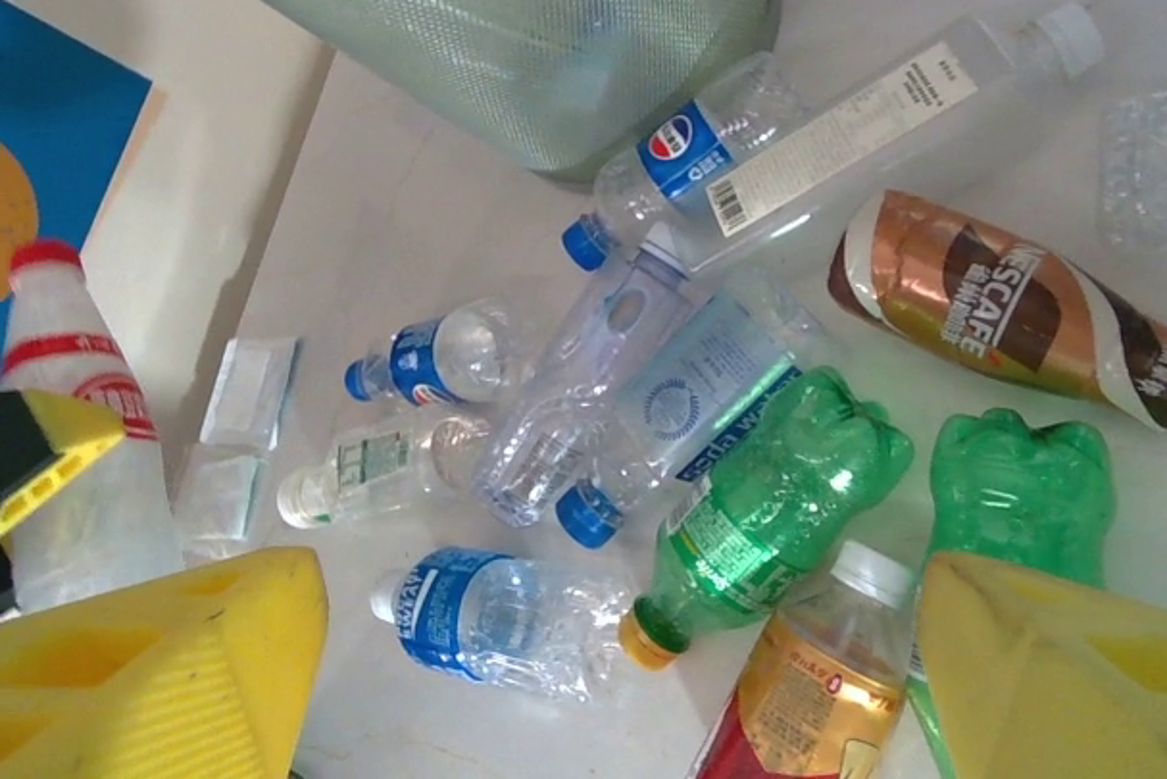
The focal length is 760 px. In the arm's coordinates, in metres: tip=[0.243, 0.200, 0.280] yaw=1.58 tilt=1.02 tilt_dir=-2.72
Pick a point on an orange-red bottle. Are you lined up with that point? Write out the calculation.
Orange-red bottle: at (818, 674)
Where the gripper would land if lowered vertically: (986, 638)
Offset right in the picture: about -0.051 m
Offset up in the picture: about -0.013 m
Picture right, in the arm's axes = (cos(yaw), sin(yaw)) = (cos(1.58), sin(1.58)) = (-0.009, 1.000)
Picture up, in the arm's axes = (-sin(yaw), cos(yaw)) = (-1.000, -0.009)
Move = offset right * picture right + offset up * picture up = -0.051 * (-0.009, 1.000) + (-0.013) * (-1.000, -0.009) = (0.013, -0.051) m
New position = tip + move = (0.243, 0.200) + (0.013, -0.051) = (0.256, 0.149) m
Distance to move = sqrt(0.013^2 + (-0.051)^2) = 0.053 m
Lined up (within 0.02 m)? 0.053 >= 0.02, so no
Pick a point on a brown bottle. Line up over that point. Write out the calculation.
Brown bottle: at (1010, 310)
Where the gripper would land if lowered vertically: (986, 638)
Offset right in the picture: about 0.037 m
Offset up in the picture: about 0.113 m
Picture right, in the arm's axes = (cos(yaw), sin(yaw)) = (cos(1.58), sin(1.58)) = (-0.009, 1.000)
Picture up, in the arm's axes = (-sin(yaw), cos(yaw)) = (-1.000, -0.009)
Move = offset right * picture right + offset up * picture up = 0.037 * (-0.009, 1.000) + 0.113 * (-1.000, -0.009) = (-0.113, 0.036) m
New position = tip + move = (0.243, 0.200) + (-0.113, 0.036) = (0.130, 0.236) m
Distance to move = sqrt((-0.113)^2 + 0.036^2) = 0.119 m
Lined up before moving (within 0.02 m)? 0.119 >= 0.02, so no
